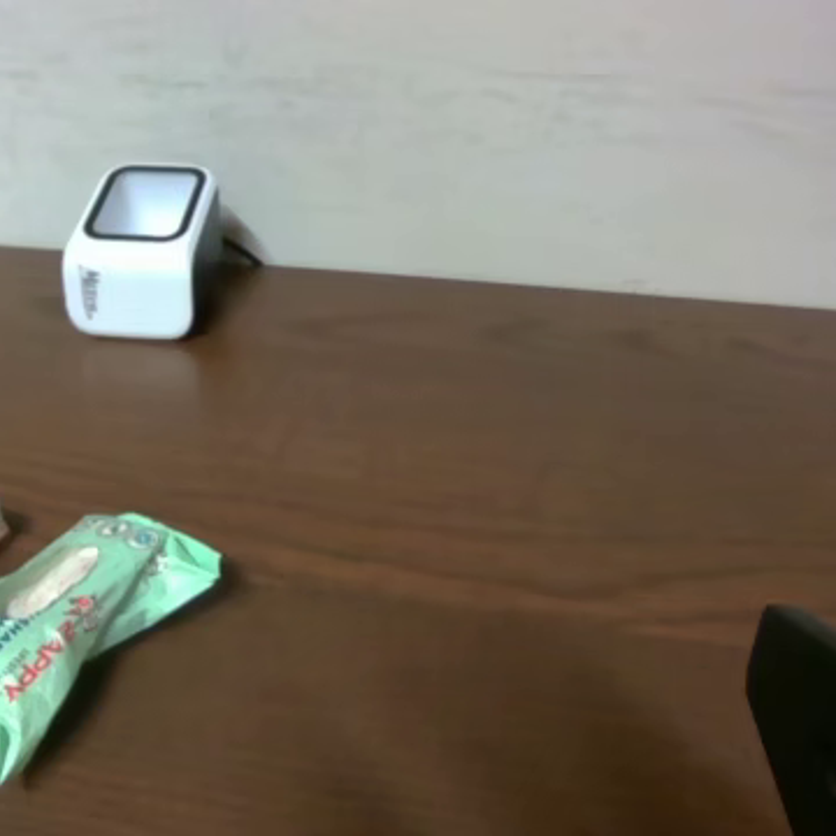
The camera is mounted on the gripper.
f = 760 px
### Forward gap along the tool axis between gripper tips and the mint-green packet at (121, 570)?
About 16.8 cm, forward only.

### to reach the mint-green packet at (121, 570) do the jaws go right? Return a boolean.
False

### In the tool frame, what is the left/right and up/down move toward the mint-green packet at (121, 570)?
Shift 9.0 cm left and 10.5 cm down.

